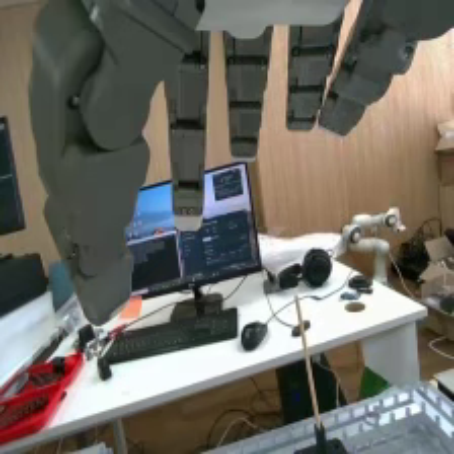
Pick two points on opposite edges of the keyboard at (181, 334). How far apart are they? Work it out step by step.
Physical size ≈ 42.2 cm
Edge pixels: (110, 349), (235, 323)
Size in pixels = √((235 - 110)² + (349 - 323)²) = 128 px
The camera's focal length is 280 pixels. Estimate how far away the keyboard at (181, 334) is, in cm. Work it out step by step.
Depth = focal length × physical size / size in pixels = 280 × 42.2 / 128 = 92.3 cm
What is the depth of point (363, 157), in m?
2.782
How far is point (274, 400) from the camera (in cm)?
166.2
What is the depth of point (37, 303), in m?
1.149
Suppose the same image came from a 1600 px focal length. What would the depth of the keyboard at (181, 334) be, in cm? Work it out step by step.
Depth = focal length × physical size / size in pixels = 1600 × 42.2 / 128 = 527.5 cm
